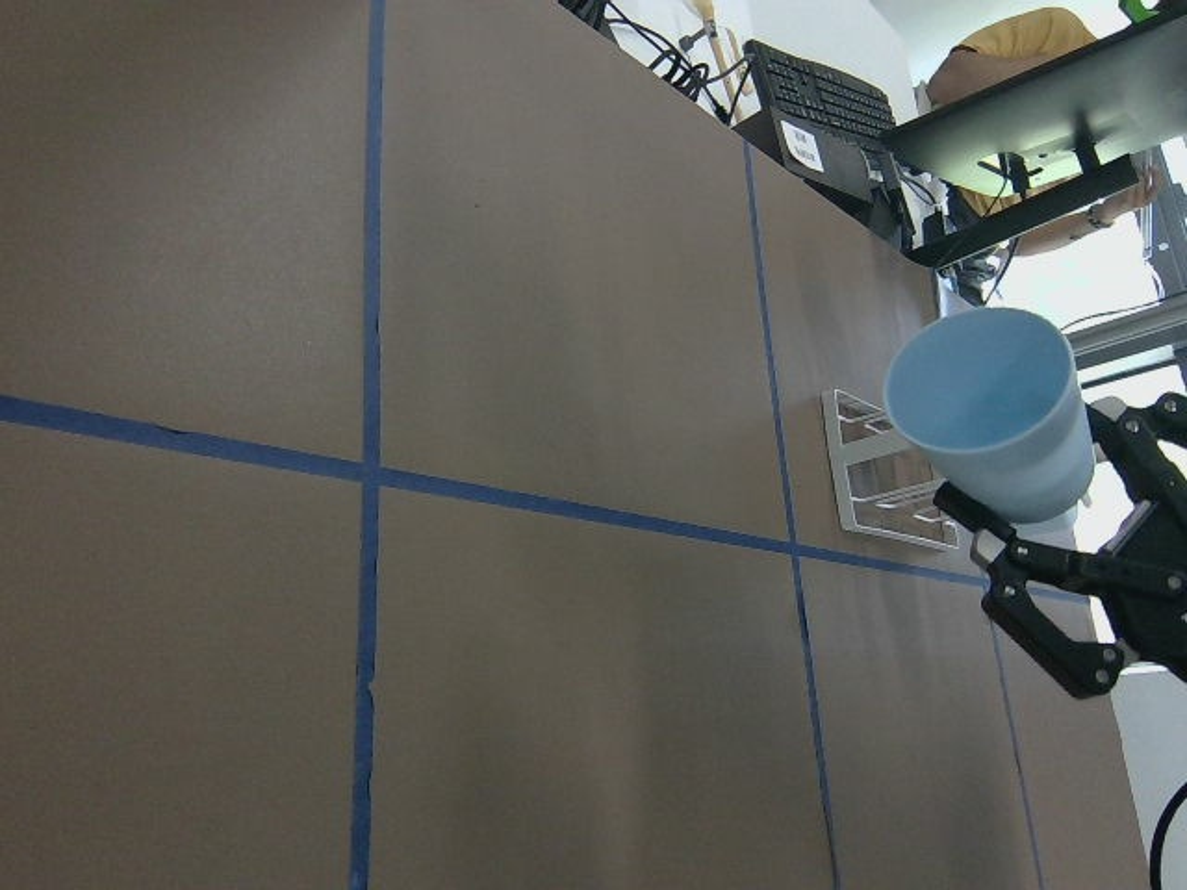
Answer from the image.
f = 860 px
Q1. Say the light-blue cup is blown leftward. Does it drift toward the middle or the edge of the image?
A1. The middle.

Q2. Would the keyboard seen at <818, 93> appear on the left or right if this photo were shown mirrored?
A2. Left.

